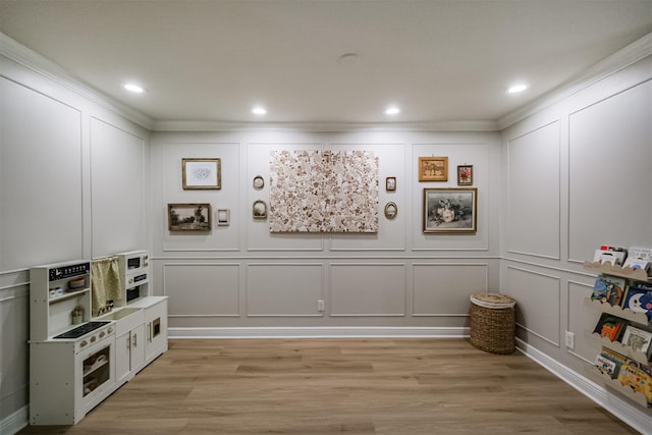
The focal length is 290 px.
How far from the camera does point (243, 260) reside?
3703mm

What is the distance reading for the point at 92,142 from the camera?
2764mm

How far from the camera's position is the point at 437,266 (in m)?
3.72

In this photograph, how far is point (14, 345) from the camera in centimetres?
207

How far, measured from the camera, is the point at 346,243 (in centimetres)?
373

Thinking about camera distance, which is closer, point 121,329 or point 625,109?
point 625,109

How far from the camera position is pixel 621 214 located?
2.19 m

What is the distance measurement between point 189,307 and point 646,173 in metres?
4.48

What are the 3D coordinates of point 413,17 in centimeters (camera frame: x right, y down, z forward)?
(51, -117, 172)

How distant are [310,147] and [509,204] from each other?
2522mm

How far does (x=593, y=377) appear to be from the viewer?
91.3 inches

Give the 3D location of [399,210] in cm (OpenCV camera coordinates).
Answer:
(94, -9, 373)

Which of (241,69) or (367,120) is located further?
(367,120)

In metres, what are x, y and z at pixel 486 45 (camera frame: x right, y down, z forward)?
(1.09, -1.17, 2.00)

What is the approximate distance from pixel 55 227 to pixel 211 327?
199cm

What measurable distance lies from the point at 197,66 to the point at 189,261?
7.63 ft

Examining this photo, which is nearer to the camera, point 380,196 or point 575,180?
point 575,180

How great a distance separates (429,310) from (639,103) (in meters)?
2.73

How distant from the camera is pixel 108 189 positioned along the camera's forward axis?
2.97m

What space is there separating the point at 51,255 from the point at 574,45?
416 cm

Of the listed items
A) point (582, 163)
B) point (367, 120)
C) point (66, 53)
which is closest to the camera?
point (66, 53)

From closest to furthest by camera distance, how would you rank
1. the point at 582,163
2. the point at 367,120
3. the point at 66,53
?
the point at 66,53
the point at 582,163
the point at 367,120

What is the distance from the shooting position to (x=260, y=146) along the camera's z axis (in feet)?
12.2
